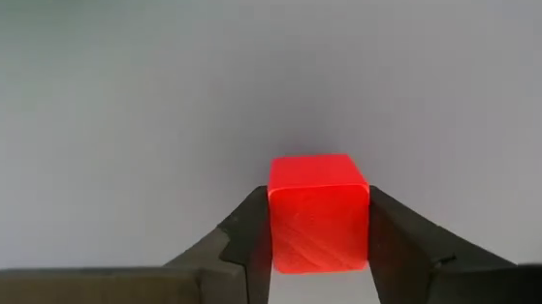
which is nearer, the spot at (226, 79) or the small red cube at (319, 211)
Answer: the small red cube at (319, 211)
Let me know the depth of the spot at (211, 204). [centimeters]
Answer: 14.0 centimeters
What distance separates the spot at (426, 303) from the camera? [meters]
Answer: 0.061 meters
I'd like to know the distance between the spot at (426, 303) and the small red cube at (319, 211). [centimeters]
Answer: 4.0 centimeters
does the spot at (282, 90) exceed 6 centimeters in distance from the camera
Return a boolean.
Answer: true
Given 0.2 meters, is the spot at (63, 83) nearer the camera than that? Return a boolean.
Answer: true
